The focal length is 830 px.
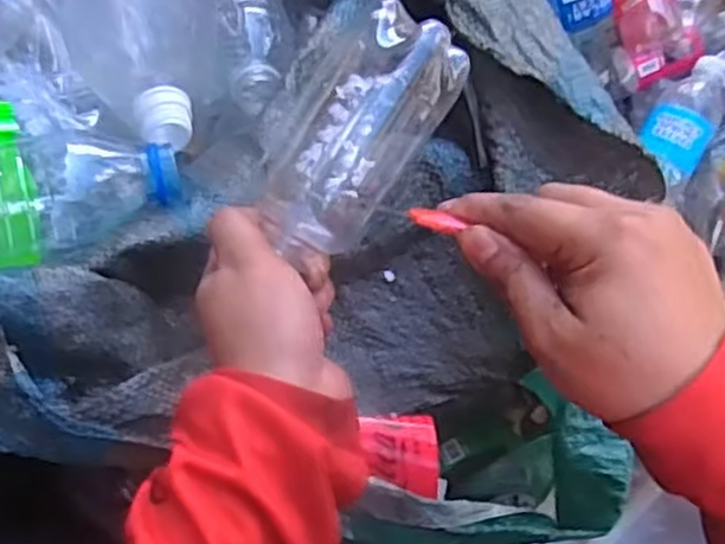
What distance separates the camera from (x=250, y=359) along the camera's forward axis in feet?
1.035

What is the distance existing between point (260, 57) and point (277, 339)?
265 millimetres

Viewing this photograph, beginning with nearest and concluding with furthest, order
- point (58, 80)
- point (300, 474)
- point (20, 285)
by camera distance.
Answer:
point (300, 474), point (20, 285), point (58, 80)

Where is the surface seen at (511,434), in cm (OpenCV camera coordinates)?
(9.9, 11.3, 58.0)

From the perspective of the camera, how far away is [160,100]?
443mm

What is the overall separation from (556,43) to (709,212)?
52.6 centimetres

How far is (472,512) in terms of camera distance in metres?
0.419

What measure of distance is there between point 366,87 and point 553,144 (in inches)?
7.70

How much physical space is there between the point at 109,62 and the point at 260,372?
0.290 m

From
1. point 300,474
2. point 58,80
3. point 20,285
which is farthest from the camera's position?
point 58,80

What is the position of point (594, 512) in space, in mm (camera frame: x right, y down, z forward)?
(117, 125, 438)

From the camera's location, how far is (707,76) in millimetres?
908

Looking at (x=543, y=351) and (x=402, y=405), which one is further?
(x=402, y=405)

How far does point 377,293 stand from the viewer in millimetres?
523

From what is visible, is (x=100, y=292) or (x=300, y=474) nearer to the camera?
(x=300, y=474)

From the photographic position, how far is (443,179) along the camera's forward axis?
0.508 m

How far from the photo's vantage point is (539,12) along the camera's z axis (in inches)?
19.84

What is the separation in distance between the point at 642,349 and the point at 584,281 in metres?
0.031

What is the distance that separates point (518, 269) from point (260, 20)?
28.6cm

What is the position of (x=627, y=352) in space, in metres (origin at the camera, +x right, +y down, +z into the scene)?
(0.091, 0.029, 0.304)

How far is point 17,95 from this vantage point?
0.491 metres

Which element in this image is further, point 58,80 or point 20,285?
point 58,80

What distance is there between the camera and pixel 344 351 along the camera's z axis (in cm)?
51.3
